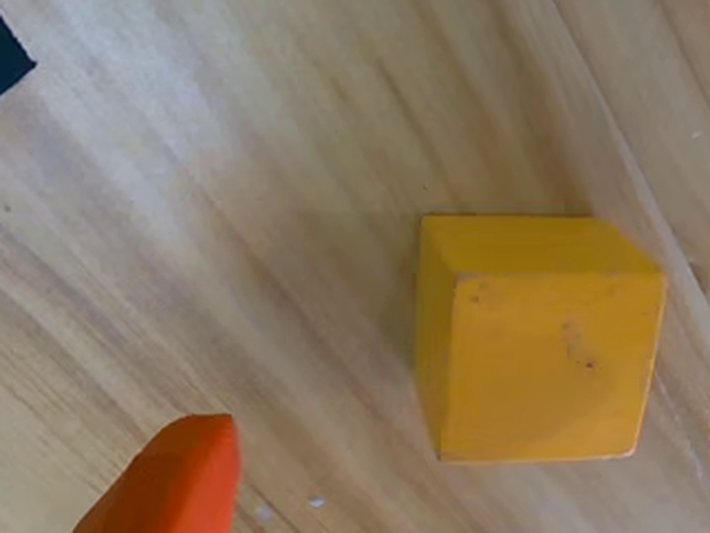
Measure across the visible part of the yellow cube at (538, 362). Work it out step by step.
Physical size ≈ 5.0 cm
Edge pixels: (535, 458), (543, 219)
Apparent size = √((543 − 535)² + (458 − 219)²) = 239 px
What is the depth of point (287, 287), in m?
0.186
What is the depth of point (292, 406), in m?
0.200
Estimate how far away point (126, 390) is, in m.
0.191
